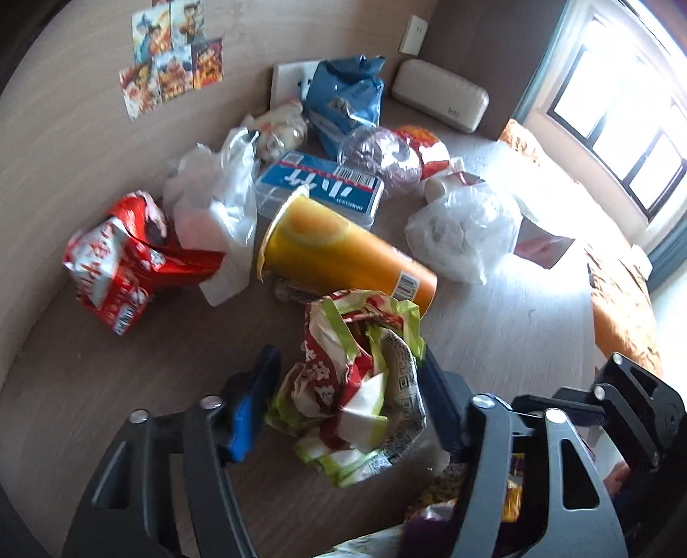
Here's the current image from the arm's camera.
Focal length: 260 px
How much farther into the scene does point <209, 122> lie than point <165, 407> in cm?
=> 6.4
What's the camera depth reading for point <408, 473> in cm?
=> 11.3
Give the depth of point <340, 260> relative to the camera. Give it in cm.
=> 12.5
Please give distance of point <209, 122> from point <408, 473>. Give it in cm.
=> 28.6
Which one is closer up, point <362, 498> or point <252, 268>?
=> point <362, 498>
